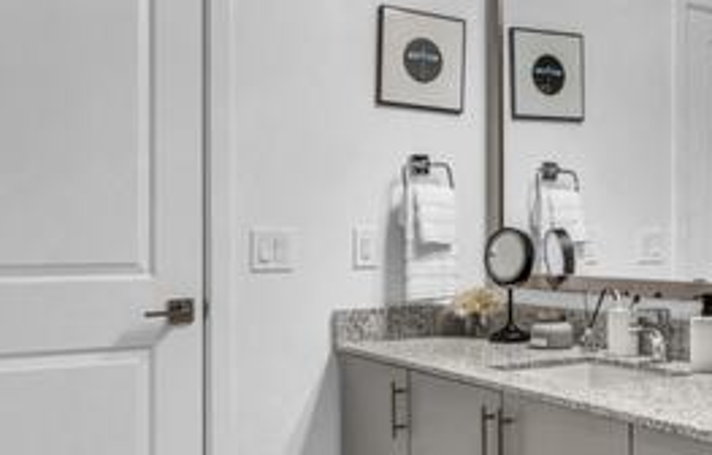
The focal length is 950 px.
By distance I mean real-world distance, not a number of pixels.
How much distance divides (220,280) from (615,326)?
1046 mm

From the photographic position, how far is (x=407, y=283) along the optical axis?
2.80 metres

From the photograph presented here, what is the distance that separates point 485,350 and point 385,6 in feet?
3.43

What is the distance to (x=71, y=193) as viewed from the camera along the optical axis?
2.48 m

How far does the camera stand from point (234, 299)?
2.63 meters

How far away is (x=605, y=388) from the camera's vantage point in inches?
73.5

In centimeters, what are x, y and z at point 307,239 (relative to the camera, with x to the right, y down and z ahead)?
(-12, 3, 272)

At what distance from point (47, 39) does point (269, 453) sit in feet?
3.95

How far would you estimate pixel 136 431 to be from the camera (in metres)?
2.56

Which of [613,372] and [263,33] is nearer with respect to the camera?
[613,372]

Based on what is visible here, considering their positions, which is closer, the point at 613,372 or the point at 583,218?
the point at 613,372

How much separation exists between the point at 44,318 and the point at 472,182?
4.09 feet

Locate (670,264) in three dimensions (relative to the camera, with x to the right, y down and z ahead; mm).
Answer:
(779, 91, 2255)

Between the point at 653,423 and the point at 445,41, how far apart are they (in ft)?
5.39

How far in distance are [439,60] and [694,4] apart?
893 millimetres

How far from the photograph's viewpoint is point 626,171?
2405mm

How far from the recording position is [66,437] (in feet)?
8.15

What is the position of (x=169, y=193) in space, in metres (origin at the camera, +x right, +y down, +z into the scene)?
(-0.46, -0.09, 2.57)

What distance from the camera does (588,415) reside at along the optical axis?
1727 millimetres

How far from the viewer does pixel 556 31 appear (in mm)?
2672

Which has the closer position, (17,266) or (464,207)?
(17,266)
